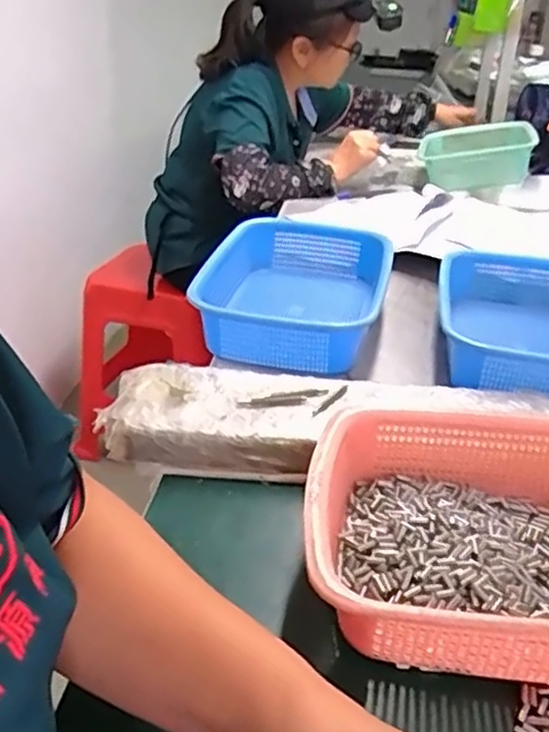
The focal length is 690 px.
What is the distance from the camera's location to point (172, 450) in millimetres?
577

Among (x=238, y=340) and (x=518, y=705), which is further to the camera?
(x=238, y=340)

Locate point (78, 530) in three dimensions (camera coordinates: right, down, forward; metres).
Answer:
(-0.103, 0.086, 0.364)

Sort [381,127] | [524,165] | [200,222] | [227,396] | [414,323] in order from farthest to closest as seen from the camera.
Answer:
[381,127], [200,222], [524,165], [414,323], [227,396]

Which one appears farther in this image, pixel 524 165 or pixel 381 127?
pixel 381 127

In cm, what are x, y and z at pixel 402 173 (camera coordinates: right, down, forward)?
(26.3, -39.5, 140.0)

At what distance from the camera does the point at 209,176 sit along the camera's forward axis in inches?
53.61

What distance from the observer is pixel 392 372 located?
75.2 cm

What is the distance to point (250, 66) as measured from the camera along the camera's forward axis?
4.055 ft

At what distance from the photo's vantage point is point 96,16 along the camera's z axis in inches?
73.18

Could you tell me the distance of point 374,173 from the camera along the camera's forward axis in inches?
56.70

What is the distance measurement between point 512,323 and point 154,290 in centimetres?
85.6

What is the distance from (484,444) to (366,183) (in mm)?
974

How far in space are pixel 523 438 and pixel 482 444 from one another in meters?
0.032

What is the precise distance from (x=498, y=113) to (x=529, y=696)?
4.456 ft

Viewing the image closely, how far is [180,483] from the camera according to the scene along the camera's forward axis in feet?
1.881

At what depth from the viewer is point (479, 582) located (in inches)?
17.58

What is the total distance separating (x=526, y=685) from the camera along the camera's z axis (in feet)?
1.353

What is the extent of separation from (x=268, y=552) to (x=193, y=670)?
0.203 metres

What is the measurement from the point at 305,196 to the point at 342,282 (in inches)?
16.14

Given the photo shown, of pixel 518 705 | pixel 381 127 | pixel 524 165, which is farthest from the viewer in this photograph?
pixel 381 127

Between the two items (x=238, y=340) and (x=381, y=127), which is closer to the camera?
(x=238, y=340)

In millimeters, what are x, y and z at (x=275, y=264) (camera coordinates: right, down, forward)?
(2, -135, 914)
